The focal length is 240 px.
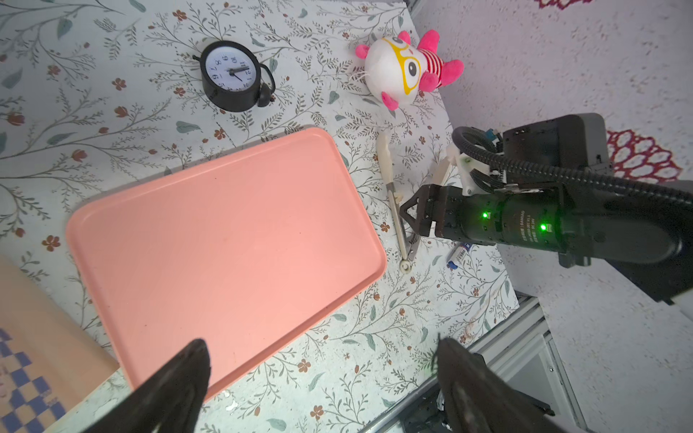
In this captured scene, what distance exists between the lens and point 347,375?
37.6cm

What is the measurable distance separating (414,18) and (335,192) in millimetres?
542

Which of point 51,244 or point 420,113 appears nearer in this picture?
point 51,244

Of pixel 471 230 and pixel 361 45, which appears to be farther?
pixel 361 45

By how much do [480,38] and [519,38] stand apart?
78 mm

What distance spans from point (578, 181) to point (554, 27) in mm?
404

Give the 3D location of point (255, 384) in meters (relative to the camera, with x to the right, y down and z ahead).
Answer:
(-0.097, 0.219, 0.332)

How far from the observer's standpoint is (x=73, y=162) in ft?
1.006

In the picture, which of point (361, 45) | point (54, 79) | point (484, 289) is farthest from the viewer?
point (484, 289)

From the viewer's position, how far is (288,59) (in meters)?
0.440

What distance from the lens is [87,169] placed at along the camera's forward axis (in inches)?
12.22

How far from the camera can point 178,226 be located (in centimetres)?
32.9

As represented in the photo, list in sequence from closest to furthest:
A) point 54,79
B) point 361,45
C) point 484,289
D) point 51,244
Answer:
point 51,244
point 54,79
point 361,45
point 484,289

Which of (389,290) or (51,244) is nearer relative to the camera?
(51,244)

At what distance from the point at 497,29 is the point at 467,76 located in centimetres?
9.1

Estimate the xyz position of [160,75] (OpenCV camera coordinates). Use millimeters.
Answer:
(-247, -194, 361)

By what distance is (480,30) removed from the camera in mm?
513

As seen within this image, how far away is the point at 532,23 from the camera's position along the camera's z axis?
43.8 centimetres

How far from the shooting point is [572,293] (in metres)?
0.490

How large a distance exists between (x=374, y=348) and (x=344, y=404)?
8.8cm

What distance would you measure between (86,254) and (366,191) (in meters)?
0.403

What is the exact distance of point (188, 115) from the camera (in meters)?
0.364

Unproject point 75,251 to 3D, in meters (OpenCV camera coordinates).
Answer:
(-0.295, 0.041, 0.285)
